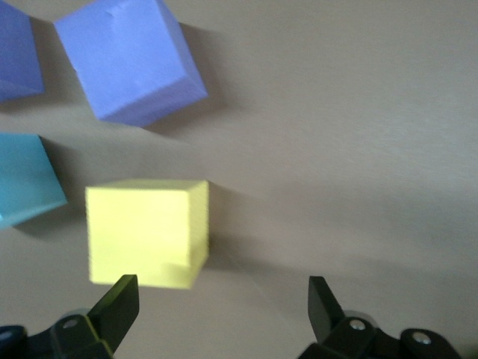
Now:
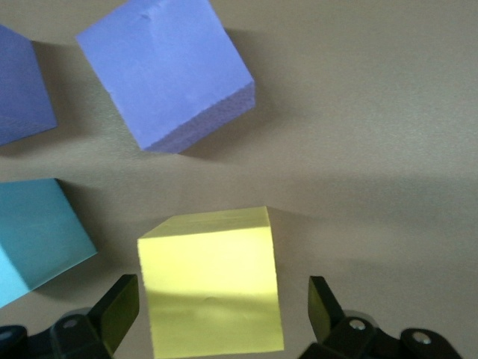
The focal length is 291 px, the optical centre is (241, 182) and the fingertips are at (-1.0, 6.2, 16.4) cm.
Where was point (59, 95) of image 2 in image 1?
[48, 66]
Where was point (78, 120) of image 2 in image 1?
[61, 88]
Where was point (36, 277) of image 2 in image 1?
[16, 216]
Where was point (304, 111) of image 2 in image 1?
[248, 105]
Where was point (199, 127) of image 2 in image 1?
[150, 107]
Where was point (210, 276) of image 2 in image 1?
[140, 225]
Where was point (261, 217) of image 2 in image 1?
[190, 185]
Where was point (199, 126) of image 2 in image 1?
[149, 106]
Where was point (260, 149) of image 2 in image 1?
[208, 132]
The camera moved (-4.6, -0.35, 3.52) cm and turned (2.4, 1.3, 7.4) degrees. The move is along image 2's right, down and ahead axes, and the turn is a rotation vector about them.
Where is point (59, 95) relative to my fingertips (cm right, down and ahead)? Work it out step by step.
In image 1: (48, 66)
Lens distortion: small
Without the rotation = (48, 66) rotated by (-2.4, -1.3, -7.4) degrees = (28, 104)
Parallax in x = 28 - 59 = -31 px
Pixels from centre = 28 - 241 = -213 px
Depth = (focal length * move right - pixels from centre * move ahead) / parallax = (291 * (-4.6) - (-213) * 3.52) / (-31) = (-1338.6 - (-749.76)) / (-31) = -588.84 / (-31) = 19.0 cm
Right of the camera ~ -12.1 cm
Down from the camera ~ -5.8 cm
From the fingertips = (right, down, depth) - fingertips = (-12.1, -5.8, 19.0) - (-1.0, 6.2, 16.4) = (-11.1, -12.0, 2.6) cm
Between the fingers? no
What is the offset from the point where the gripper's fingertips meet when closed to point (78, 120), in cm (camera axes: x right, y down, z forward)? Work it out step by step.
In image 1: (61, 88)
Lens distortion: small
Without the rotation = (61, 88) rotated by (-2.4, -1.3, -7.4) degrees = (44, 124)
Parallax in x = 44 - 78 = -34 px
Pixels from centre = 44 - 241 = -197 px
Depth = (focal length * move right - pixels from centre * move ahead) / parallax = (291 * (-4.6) - (-197) * 3.52) / (-34) = (-1338.6 - (-693.44)) / (-34) = -645.16 / (-34) = 19.0 cm
Right of the camera ~ -10.8 cm
Down from the camera ~ -4.1 cm
From the fingertips = (right, down, depth) - fingertips = (-10.8, -4.1, 19.0) - (-1.0, 6.2, 16.4) = (-9.8, -10.3, 2.6) cm
Between the fingers? no
